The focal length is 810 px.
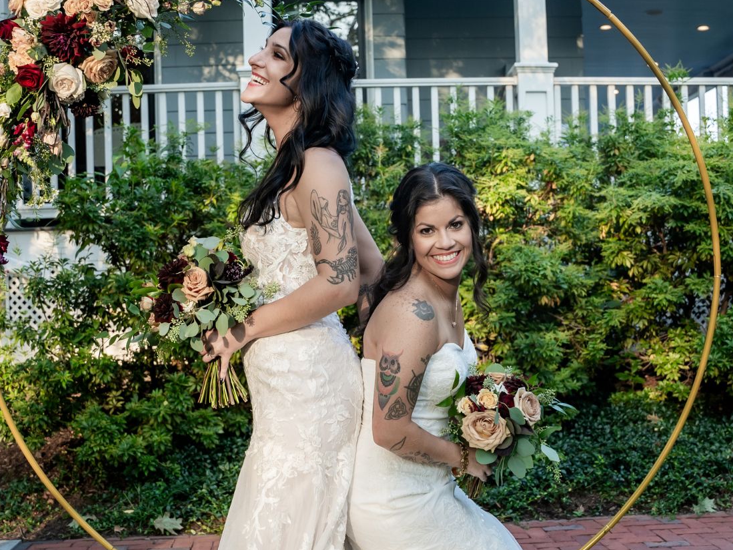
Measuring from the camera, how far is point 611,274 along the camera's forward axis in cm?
796

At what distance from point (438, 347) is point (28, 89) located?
177 centimetres

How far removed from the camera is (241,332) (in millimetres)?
2745

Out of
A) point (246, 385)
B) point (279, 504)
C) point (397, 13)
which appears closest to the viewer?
point (279, 504)

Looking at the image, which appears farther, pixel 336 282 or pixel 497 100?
pixel 497 100

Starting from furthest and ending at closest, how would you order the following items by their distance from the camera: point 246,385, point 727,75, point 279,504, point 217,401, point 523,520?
point 727,75, point 246,385, point 523,520, point 217,401, point 279,504

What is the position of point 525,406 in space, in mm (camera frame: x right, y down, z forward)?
(533, 438, 2727)

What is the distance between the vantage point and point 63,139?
324 cm

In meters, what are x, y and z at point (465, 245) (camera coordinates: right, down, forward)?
(0.34, -0.10, 2.79)

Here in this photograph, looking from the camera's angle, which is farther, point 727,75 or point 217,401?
point 727,75

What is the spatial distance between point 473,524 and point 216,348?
3.46 ft

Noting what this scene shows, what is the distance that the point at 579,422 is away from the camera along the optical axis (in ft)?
24.2

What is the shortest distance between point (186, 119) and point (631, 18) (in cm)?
897

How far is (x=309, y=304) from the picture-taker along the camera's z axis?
2.63m

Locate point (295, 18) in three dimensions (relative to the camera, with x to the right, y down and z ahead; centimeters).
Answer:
(-31, -113, 358)

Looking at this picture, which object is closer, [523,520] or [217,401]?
[217,401]

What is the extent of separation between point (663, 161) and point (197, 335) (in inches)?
231

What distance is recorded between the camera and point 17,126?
3.05 metres

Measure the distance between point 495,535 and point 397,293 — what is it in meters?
0.89

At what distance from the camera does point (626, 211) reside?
7.45 metres

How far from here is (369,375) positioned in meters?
2.75

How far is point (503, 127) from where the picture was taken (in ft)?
26.0

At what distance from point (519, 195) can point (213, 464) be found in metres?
3.53
